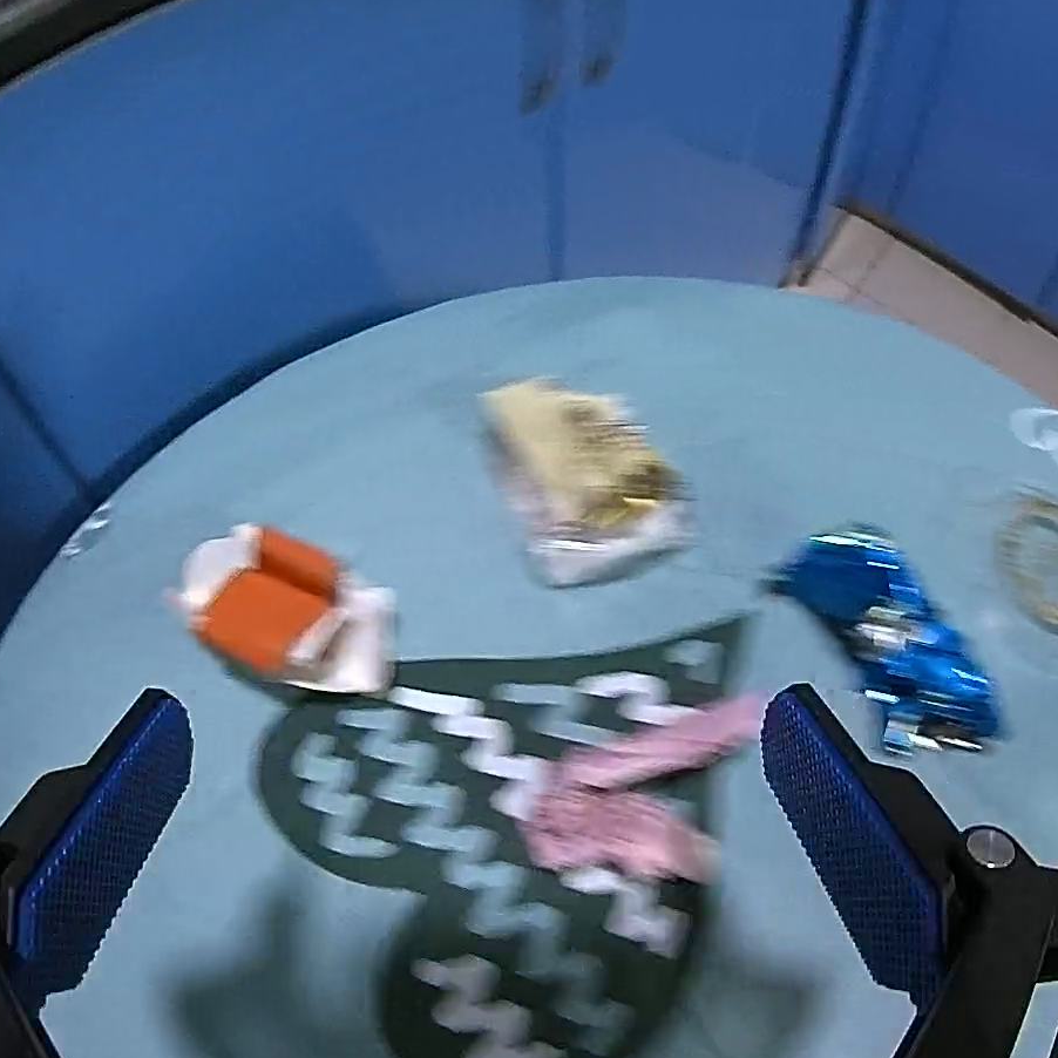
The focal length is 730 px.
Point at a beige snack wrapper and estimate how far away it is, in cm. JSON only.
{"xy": [584, 480], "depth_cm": 23.1}
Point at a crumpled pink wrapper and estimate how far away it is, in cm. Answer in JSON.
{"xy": [625, 807], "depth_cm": 18.2}
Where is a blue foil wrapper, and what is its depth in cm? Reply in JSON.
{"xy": [895, 632], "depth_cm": 19.2}
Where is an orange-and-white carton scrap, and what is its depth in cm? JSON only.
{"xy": [285, 615], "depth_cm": 20.3}
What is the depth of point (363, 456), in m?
0.273
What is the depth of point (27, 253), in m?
0.231
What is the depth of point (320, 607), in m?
0.205
